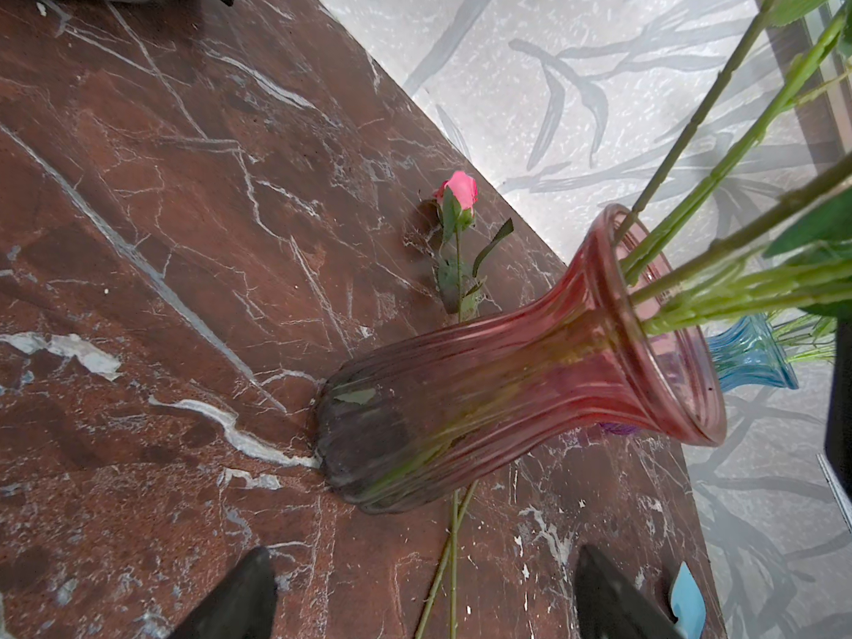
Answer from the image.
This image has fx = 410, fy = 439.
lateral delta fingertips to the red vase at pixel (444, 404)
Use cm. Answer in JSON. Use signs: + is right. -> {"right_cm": 1.3}
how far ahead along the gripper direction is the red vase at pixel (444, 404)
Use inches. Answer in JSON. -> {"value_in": 4.4}
